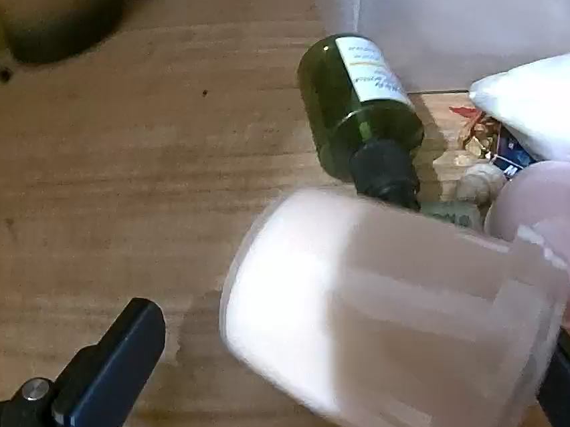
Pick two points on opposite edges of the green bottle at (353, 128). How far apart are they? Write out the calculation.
Actual span ≈ 3.8 cm
Opposite edges: (313, 139), (414, 112)
Apparent span = sqrt((414 - 313)^2 + (139 - 112)^2) = 105 px
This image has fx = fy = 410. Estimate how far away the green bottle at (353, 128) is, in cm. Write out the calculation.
Depth = focal length * actual span / apparent span = 410 * 3.8 / 105 = 14.8 cm
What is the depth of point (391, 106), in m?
0.140
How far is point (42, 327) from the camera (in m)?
0.113
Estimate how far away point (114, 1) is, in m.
0.220
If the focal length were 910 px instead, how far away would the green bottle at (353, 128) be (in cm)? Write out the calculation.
Depth = focal length * actual span / apparent span = 910 * 3.8 / 105 = 32.9 cm
